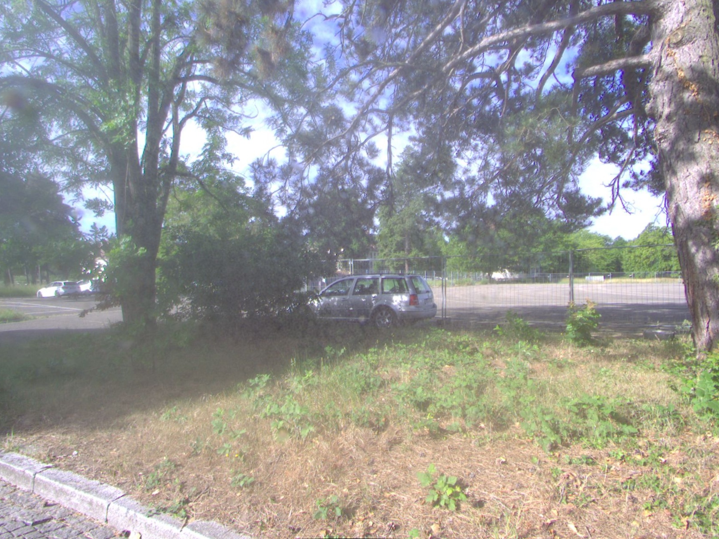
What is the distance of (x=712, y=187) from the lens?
472 centimetres

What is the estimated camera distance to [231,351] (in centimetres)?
812

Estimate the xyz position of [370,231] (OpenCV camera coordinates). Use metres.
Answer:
(0.25, -0.87, 10.73)

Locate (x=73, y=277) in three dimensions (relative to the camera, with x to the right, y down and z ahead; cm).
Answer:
(-303, 8, 460)

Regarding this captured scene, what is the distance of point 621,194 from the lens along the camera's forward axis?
9910 mm

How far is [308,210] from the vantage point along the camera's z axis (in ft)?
27.2

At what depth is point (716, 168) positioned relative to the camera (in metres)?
4.76

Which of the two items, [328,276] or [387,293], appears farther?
[387,293]

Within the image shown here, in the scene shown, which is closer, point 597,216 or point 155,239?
point 155,239

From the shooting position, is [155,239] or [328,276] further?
[328,276]

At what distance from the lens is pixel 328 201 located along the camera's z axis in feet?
27.7

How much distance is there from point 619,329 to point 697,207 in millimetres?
7771

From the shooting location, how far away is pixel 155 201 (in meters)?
8.81

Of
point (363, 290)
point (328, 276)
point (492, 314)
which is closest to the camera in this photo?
point (328, 276)

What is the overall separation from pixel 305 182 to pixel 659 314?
14.4m

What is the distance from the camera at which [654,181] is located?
1087 cm

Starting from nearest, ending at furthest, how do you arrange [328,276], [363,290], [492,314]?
[328,276]
[363,290]
[492,314]

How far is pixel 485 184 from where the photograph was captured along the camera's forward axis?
1226cm

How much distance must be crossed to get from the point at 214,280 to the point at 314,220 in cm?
285

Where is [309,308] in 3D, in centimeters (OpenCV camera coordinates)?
(-114, 86, 998)

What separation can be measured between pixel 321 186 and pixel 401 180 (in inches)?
105

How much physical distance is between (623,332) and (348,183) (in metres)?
7.66

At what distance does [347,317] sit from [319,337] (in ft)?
8.12
